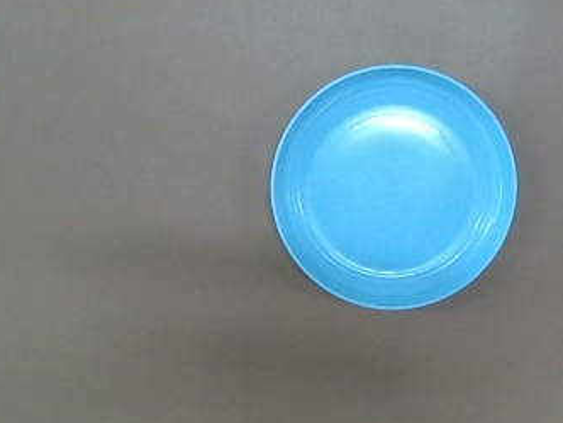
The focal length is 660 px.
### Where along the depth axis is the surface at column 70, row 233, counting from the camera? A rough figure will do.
23 inches.

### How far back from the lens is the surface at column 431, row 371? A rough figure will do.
22 inches.

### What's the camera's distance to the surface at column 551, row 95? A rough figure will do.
21 inches.

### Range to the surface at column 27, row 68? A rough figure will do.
22 inches.

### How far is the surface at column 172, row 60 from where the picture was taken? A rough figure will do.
22 inches.

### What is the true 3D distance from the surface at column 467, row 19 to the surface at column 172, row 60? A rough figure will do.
9 inches.

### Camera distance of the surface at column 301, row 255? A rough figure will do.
21 inches.

